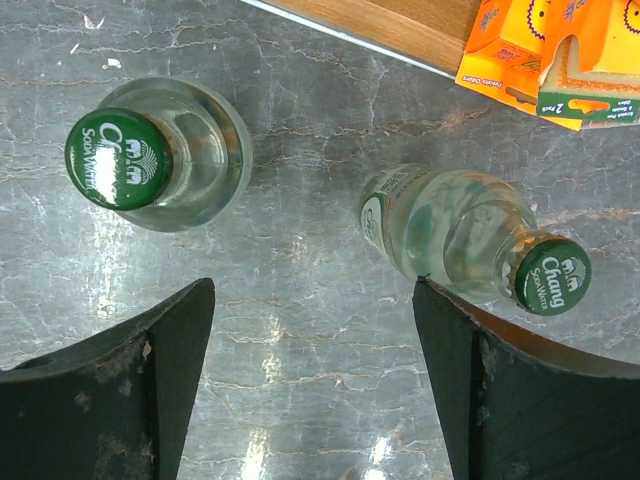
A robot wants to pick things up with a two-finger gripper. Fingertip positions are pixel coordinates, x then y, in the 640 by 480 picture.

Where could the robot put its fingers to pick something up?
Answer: [[137, 20], [187, 265]]

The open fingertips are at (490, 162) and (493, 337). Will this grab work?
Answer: Yes

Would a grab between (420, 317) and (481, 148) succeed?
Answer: No

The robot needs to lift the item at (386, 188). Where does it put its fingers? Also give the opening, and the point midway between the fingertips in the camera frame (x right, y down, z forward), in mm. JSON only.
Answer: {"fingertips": [[450, 311], [516, 179]], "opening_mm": 57, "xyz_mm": [64, 2, 153]}

